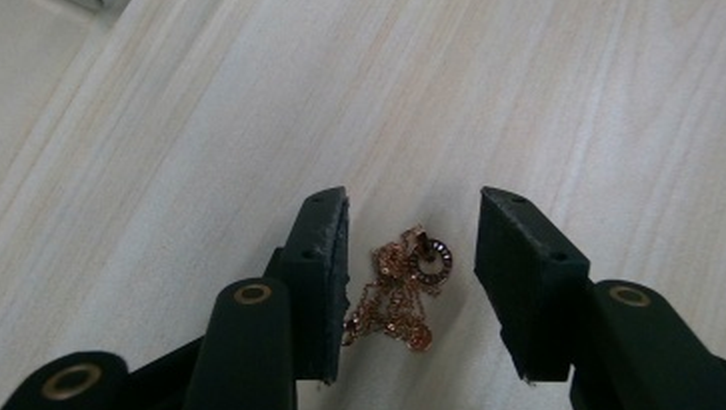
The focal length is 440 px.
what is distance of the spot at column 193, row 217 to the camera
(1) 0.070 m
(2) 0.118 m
(2)
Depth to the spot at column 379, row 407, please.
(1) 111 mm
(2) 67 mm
(1)
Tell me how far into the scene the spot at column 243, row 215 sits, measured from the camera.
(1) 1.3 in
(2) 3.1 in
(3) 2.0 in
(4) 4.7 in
(4)
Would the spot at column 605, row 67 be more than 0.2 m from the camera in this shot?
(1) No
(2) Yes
(1)
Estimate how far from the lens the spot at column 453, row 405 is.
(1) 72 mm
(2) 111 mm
(2)
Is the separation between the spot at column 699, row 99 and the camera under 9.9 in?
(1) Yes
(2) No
(1)
